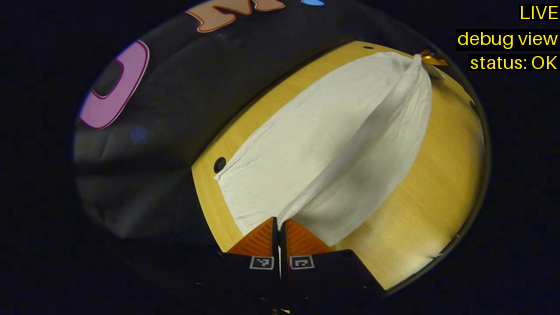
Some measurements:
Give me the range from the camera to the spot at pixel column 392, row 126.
7.3 inches.
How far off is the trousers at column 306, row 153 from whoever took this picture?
10.4 inches.
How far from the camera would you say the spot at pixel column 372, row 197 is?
6.7 inches.
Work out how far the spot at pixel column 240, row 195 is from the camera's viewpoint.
12.2 inches.
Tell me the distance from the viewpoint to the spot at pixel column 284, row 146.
11.7 inches.
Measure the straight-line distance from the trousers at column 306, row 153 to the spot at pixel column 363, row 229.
7.4 inches.
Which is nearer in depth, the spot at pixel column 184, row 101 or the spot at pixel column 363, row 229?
The spot at pixel column 363, row 229.
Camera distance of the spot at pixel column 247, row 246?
3.3 inches.
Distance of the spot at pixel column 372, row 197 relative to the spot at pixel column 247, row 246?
7.3 inches.
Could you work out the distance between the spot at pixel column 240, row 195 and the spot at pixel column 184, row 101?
13.6 inches.
